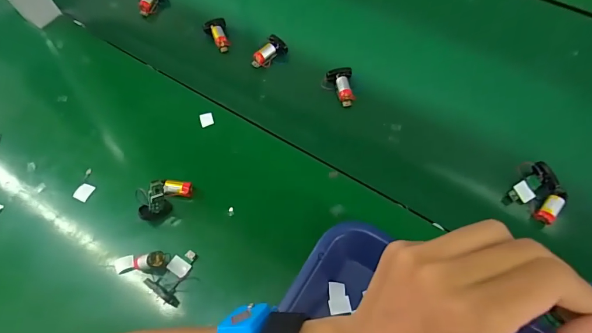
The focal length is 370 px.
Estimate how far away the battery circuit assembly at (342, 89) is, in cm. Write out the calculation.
Edges: (343, 67), (343, 107)
True size ~ 5.1 cm
Size in pixels = 107 - 67 = 40 px
Distance = focal length * true size / size in pixels = 370 * 5.1 / 40 = 47.2 cm
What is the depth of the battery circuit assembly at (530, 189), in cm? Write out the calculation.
Edges: (539, 161), (508, 204)
True size ~ 5.7 cm
Size in pixels = sqrt((539 - 508)**2 + (204 - 161)**2) = 53 px
Distance = focal length * true size / size in pixels = 370 * 5.7 / 53 = 39.8 cm
